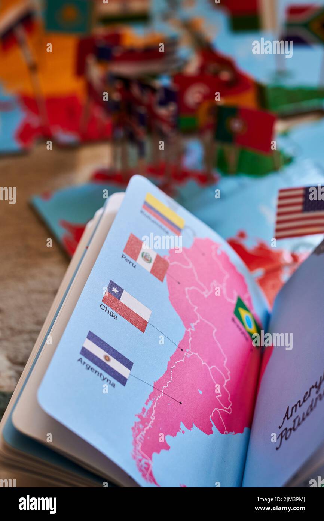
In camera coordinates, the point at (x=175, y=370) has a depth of 32.3 cm.
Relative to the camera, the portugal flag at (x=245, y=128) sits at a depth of 58.7 cm.
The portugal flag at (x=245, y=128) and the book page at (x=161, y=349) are 29.8 cm apart.
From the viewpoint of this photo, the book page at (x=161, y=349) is 32.2 cm away.
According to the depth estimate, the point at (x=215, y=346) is 34.9 cm from the camera.
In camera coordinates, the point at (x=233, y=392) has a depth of 34.6 cm.
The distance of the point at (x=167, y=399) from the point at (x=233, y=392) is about 4.3 cm.
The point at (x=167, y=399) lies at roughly 31.3 cm from the camera.
